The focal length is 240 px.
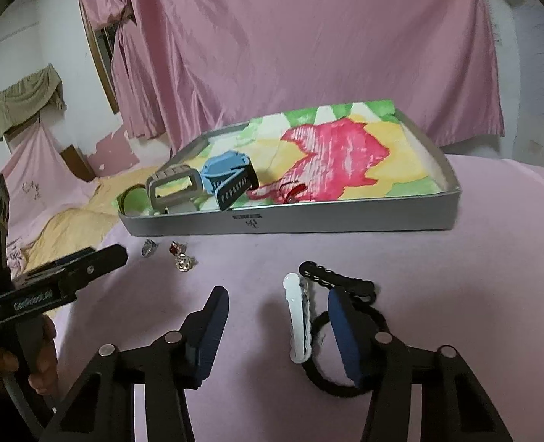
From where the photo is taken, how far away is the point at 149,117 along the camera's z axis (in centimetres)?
124.0

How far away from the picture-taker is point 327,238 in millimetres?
176

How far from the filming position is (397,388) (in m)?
0.05

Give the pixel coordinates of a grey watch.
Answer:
(175, 183)

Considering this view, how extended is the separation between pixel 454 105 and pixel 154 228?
1.09 metres

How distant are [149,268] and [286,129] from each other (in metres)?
0.28

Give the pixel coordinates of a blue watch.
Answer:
(228, 173)

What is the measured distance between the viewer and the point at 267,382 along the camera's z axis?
4.19 inches

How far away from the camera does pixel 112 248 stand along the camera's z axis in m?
0.15

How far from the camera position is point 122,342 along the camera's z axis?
0.467 ft

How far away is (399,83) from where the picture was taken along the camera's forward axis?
2.325ft

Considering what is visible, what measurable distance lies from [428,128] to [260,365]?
1.01m

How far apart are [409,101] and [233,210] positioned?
93.0cm

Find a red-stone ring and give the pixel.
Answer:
(177, 248)

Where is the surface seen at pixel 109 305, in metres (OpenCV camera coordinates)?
(-0.159, 0.080, 0.177)

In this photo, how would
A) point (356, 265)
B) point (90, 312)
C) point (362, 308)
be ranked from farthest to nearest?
point (90, 312) > point (356, 265) > point (362, 308)

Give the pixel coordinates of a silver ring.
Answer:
(148,248)

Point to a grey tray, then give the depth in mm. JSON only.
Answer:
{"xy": [351, 219], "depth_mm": 162}

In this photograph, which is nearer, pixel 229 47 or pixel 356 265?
pixel 356 265

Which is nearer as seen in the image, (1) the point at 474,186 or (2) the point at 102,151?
(1) the point at 474,186

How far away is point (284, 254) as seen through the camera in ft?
0.58

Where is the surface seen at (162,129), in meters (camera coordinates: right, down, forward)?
(-0.704, -0.593, 1.316)

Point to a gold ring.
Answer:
(184, 265)
